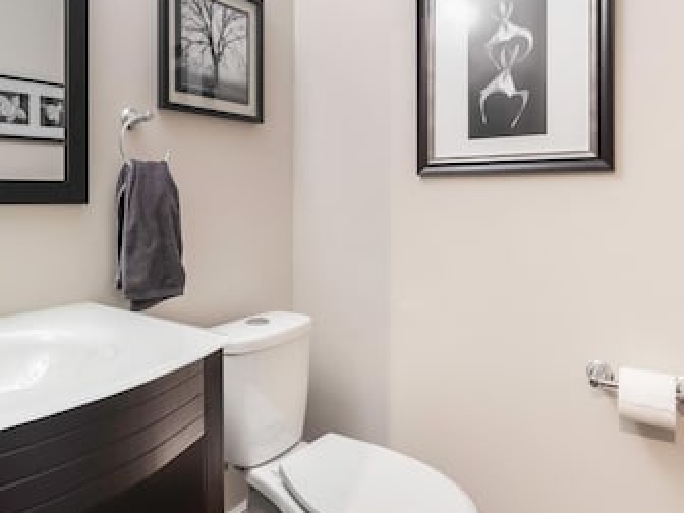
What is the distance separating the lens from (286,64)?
6.01ft

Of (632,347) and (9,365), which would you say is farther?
(632,347)

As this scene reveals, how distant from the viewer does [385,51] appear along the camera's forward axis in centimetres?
168

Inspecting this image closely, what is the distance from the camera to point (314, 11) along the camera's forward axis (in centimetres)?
180

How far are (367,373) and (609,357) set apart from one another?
704 millimetres

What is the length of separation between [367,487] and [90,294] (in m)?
0.79

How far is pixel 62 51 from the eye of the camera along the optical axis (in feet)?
3.68

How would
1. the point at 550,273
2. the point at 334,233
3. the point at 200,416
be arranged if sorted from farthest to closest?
the point at 334,233
the point at 550,273
the point at 200,416

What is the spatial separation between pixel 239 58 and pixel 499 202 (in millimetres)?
886

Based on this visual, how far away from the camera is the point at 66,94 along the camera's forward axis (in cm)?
114

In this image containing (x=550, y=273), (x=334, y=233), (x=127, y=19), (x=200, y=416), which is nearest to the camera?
(x=200, y=416)

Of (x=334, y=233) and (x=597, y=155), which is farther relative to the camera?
(x=334, y=233)

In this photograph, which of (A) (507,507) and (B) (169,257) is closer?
(B) (169,257)

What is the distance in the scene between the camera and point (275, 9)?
177 cm

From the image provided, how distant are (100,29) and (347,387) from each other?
1.34 m

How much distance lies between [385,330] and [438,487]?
1.70 feet

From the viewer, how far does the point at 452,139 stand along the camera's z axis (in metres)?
1.59

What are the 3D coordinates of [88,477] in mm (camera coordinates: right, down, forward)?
(-344, 292, 729)

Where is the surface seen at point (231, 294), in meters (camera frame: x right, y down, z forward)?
(-0.35, 0.11, 1.68)

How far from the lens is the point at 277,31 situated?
1.79 meters

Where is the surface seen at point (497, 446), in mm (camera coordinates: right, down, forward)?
(412, 512, 1639)

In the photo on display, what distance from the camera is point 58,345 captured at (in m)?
1.03

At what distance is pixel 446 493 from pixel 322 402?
667mm
